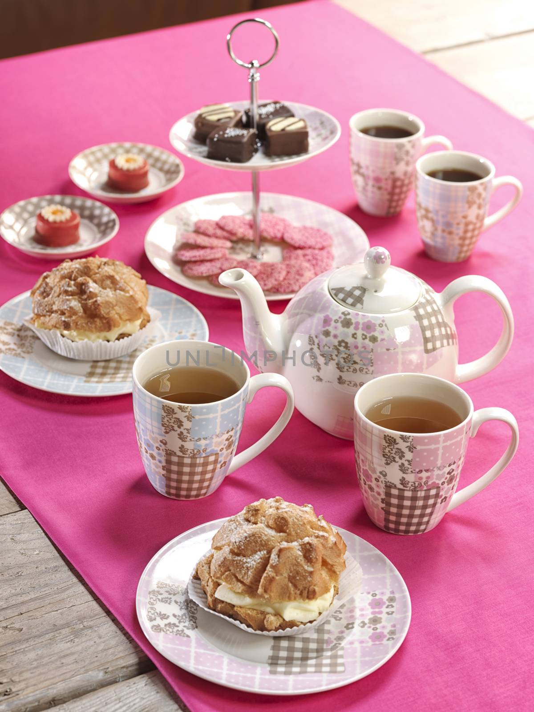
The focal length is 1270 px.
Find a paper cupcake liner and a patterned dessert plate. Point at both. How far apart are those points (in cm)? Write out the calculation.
Paper cupcake liner: at (344, 595), depth ~ 88.2 cm
Patterned dessert plate: at (273, 656), depth ~ 84.8 cm
Gap in the image plane ~ 6.0 cm
Depth gap = 88.2 - 84.8 = 3.4 cm
Total distance = sqrt(gap in the image plane**2 + depth gap**2) = sqrt(6.0**2 + 3.4**2) = 6.9 cm
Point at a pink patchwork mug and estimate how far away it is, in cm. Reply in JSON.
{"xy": [418, 457], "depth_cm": 91.3}
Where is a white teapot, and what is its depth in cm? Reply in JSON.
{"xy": [360, 333], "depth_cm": 100.2}
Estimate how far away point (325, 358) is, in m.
1.016
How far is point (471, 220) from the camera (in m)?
1.283
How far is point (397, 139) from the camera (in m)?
1.357
